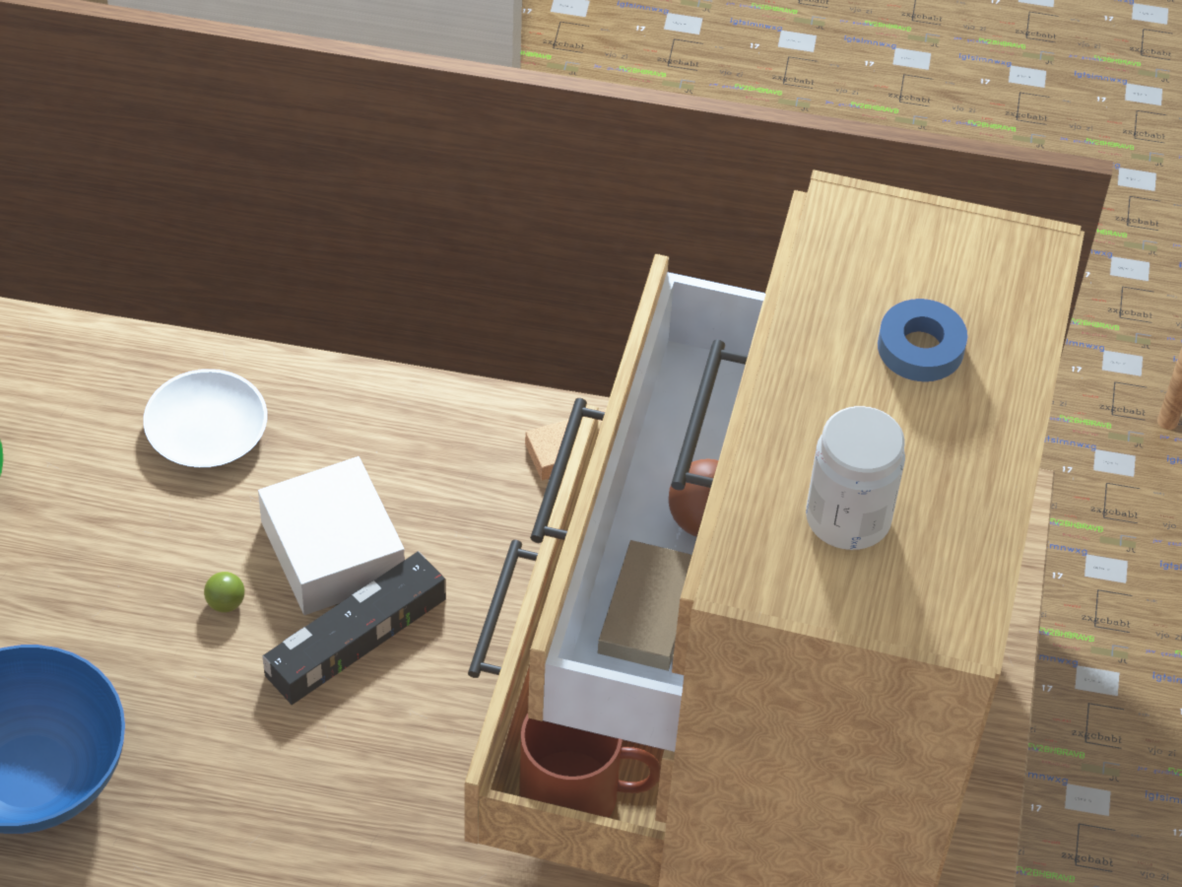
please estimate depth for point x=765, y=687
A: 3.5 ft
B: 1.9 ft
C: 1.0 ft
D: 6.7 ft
D

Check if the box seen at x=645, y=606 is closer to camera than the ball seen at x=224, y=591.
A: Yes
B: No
A

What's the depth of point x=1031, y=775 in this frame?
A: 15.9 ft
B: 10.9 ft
B

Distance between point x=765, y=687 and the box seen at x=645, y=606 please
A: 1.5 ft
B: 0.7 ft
B

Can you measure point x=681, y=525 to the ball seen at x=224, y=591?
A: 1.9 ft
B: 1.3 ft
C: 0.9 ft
A

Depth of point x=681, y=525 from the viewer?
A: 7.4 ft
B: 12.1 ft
A

